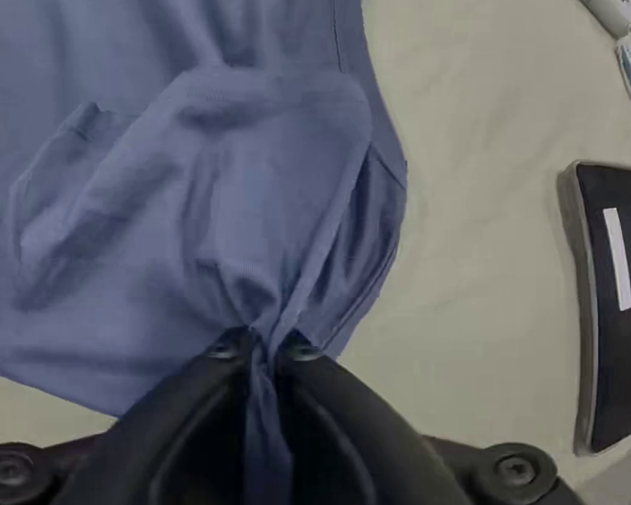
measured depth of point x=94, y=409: 13 cm
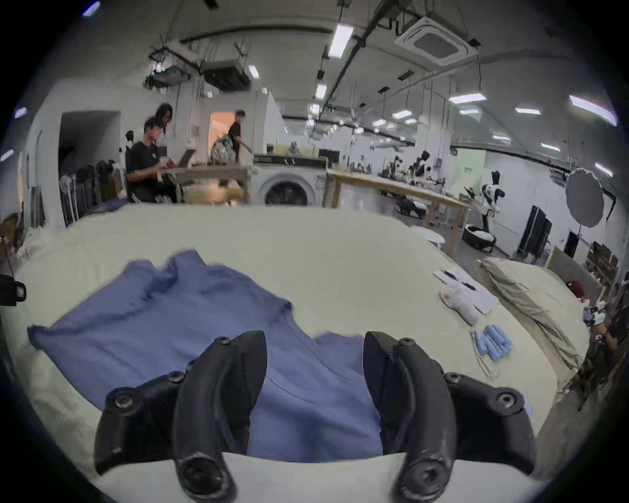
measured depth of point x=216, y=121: 478 cm
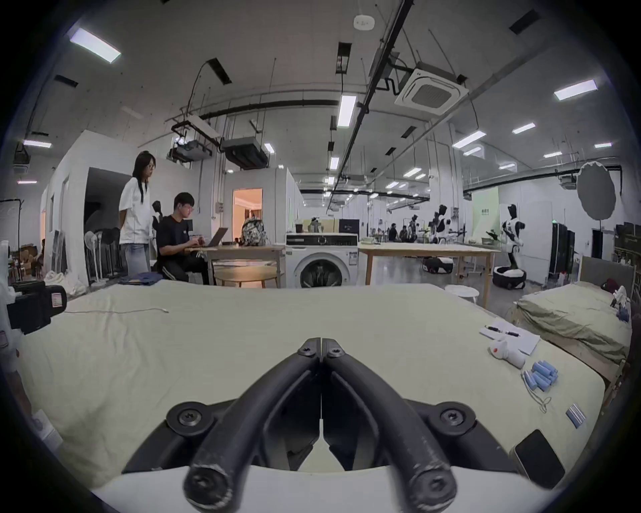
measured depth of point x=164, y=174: 391 cm
